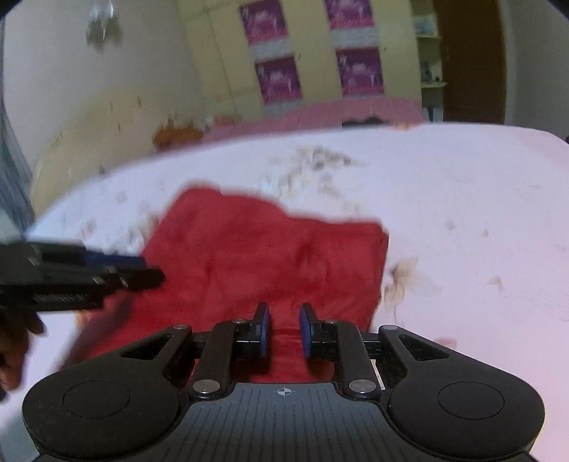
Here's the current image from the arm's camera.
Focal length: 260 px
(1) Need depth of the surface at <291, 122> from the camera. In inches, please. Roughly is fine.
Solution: Roughly 68 in.
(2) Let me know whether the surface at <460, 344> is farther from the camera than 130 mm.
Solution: yes
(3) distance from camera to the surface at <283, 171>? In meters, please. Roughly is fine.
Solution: 0.50 m, roughly.
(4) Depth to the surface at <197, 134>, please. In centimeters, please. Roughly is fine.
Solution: The surface at <197, 134> sits about 196 cm away.
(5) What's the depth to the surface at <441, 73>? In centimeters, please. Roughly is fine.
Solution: That's 215 cm.
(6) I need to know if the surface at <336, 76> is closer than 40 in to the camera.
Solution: no
